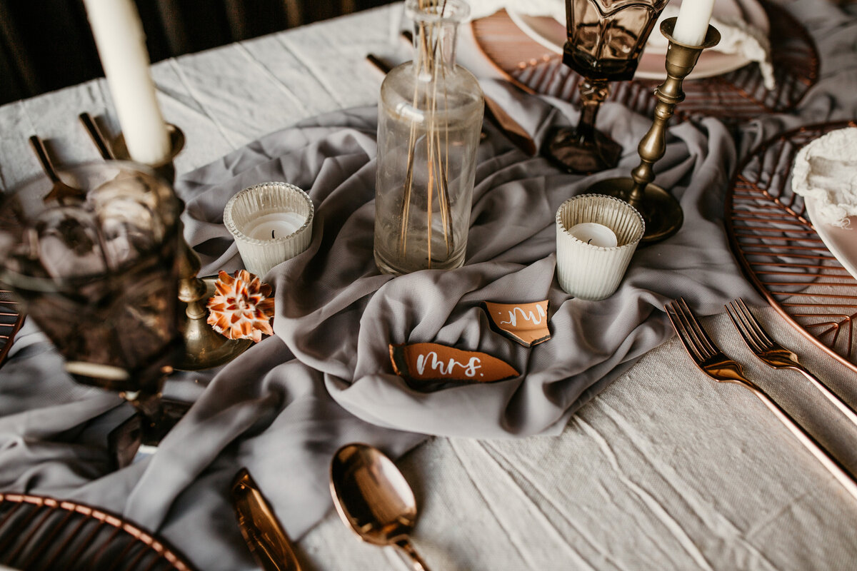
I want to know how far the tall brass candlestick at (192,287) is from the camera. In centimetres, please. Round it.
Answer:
Approximately 50 centimetres.
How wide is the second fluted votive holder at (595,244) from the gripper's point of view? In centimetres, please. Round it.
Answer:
Something like 8 centimetres.
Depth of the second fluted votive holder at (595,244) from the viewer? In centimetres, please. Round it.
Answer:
Close to 56 centimetres.
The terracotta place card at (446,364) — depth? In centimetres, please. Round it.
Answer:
It's 52 centimetres away.
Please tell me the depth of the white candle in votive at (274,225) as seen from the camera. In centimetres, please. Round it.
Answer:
57 centimetres or so.
